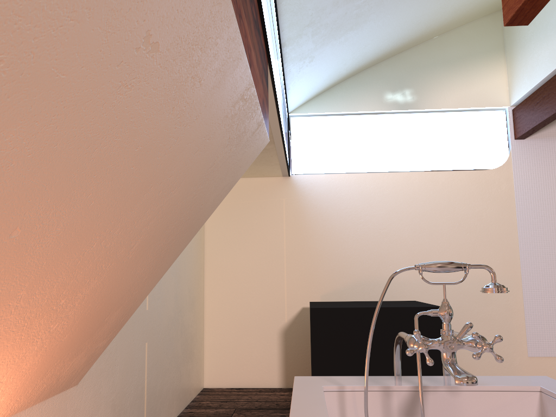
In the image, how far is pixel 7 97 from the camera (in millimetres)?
659

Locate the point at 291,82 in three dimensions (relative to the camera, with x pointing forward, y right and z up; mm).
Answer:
(3948, 109, 1189)

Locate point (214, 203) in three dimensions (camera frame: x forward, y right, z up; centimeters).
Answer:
(193, -25, 10)

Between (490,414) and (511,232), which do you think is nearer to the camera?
(490,414)

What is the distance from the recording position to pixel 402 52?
182 inches

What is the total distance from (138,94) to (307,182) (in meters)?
3.58

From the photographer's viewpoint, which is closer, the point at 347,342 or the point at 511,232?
the point at 347,342

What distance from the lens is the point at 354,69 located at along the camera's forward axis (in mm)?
4468

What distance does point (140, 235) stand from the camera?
1.44m

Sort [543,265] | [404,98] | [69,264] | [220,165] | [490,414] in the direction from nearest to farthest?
[69,264] → [490,414] → [220,165] → [543,265] → [404,98]

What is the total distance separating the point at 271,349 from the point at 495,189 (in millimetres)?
2495

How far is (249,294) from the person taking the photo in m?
4.38

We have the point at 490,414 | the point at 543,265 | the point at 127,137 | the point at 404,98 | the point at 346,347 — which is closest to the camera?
the point at 127,137

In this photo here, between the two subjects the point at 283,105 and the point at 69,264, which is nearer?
the point at 69,264

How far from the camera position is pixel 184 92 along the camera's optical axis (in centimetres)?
109

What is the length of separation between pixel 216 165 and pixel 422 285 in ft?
10.3

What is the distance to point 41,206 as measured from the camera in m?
0.90

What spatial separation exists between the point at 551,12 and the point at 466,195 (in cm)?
157

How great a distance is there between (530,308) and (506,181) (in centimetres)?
115

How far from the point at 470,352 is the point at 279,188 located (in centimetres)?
224

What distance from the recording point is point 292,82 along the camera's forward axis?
3967 millimetres

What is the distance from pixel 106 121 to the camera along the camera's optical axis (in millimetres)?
902

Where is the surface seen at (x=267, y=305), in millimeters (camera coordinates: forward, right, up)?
(4360, -91, -709)
